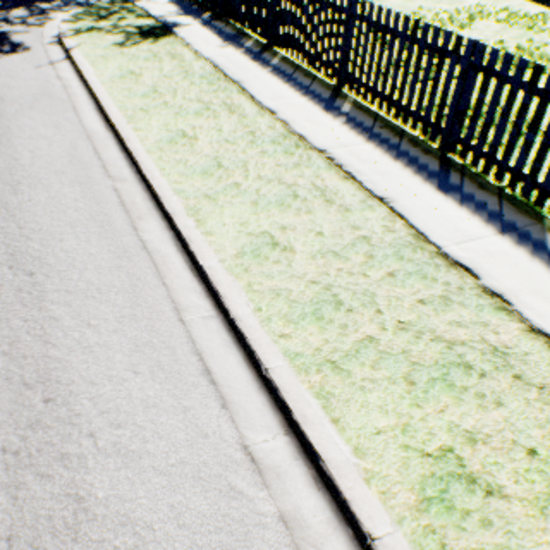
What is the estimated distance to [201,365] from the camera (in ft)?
13.2

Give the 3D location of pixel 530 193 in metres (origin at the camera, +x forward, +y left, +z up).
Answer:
(6.14, -2.58, 0.80)

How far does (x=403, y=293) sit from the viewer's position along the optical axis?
15.4ft

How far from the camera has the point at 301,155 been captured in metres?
6.76

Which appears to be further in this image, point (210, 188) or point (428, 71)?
point (428, 71)

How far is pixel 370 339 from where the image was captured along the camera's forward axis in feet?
13.8

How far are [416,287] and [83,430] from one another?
115 inches

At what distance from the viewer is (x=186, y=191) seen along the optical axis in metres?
5.91

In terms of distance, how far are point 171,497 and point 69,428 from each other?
0.87 meters

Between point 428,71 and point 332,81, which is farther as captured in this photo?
point 332,81

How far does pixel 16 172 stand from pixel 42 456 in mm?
4172

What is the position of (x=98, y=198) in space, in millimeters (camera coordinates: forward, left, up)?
(5930, 1956, 821)

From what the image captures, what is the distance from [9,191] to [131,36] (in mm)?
6012

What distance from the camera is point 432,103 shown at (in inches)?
282

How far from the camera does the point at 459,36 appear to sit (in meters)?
6.59

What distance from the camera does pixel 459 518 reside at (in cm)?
307

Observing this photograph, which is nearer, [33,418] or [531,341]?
[33,418]

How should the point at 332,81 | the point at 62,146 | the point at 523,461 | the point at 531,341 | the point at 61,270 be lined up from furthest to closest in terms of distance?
the point at 332,81 > the point at 62,146 > the point at 61,270 > the point at 531,341 > the point at 523,461

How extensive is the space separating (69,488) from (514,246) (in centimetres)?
438

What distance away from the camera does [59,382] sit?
12.3 feet

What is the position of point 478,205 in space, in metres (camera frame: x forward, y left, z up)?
(6.00, -2.03, 0.68)

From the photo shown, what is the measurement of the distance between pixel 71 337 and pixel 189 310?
3.22 ft

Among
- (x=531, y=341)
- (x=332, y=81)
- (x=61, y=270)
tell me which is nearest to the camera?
(x=531, y=341)
